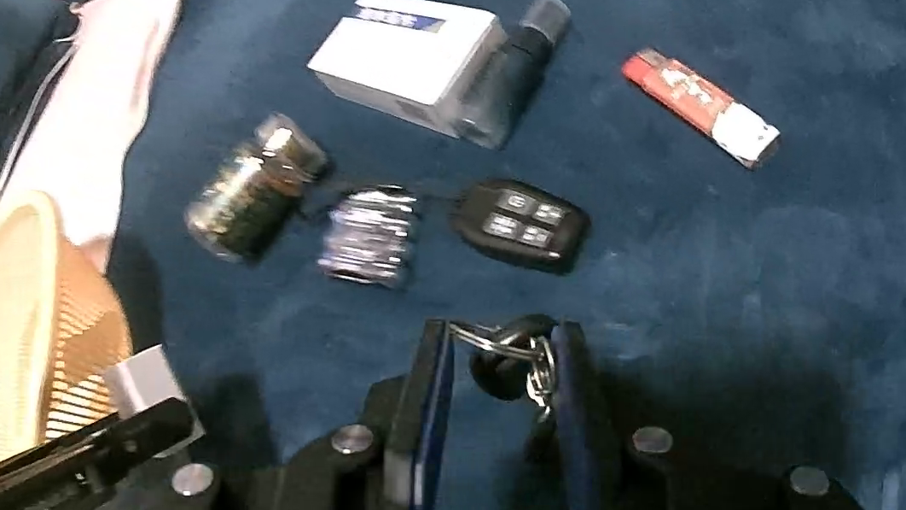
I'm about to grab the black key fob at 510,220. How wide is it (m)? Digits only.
0.035
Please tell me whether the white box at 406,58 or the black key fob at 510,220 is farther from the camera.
white box
